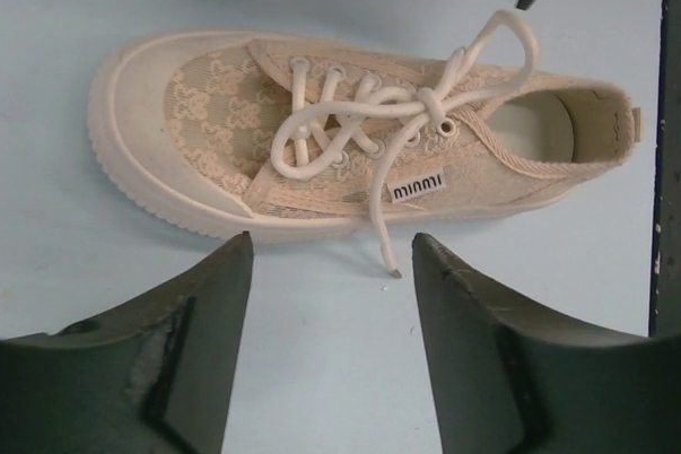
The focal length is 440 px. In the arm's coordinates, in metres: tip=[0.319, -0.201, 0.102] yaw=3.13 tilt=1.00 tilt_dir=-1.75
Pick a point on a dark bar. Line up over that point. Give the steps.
Dark bar: pixel (674, 124)
Where the gripper would land: (297, 245)
Offset right in the picture ≈ 0.289 m
Offset up in the picture ≈ 0.086 m
Picture right, in the arm's axes = (cos(yaw), sin(yaw)) = (cos(3.13), sin(3.13)) = (-1.000, 0.012)
Picture up, in the arm's axes = (-sin(yaw), cos(yaw)) = (-0.012, -1.000)
Move = offset right × picture right + offset up × picture up = 0.289 × (-1.000, 0.012) + 0.086 × (-0.012, -1.000) = (-0.290, -0.083) m
Target = tip + move = (0.319, -0.201) + (-0.290, -0.083) = (0.029, -0.284) m
Distance to move = √((-0.290)² + (-0.083)²) = 0.302 m
Lined up before the move (within 0.02 m)? 0.302 ≥ 0.02, so no
